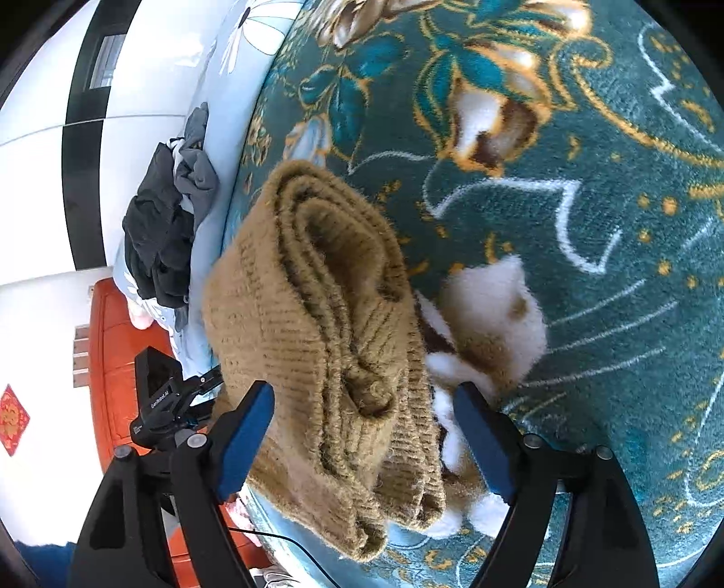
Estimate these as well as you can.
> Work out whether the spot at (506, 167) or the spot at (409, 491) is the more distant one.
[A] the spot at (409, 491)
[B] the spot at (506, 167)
[A] the spot at (409, 491)
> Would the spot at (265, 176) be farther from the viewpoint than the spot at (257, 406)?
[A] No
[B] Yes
[B] Yes
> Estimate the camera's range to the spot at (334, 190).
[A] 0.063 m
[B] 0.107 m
[B] 0.107 m
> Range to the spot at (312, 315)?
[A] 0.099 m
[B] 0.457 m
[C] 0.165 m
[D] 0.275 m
[A] 0.099 m
